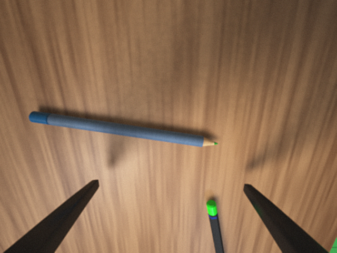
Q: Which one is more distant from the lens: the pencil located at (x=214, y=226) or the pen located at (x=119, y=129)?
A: I'd go with the pencil.
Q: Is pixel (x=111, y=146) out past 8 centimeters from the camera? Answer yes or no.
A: yes
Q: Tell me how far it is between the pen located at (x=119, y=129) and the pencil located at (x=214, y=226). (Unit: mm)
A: approx 109 millimeters
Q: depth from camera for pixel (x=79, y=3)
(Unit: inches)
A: Roughly 3.2 inches from the viewpoint.
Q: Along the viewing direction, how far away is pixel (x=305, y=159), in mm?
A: Estimated at 110 millimeters.
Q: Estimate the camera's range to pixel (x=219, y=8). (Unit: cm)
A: It's roughly 8.2 centimeters from the lens.
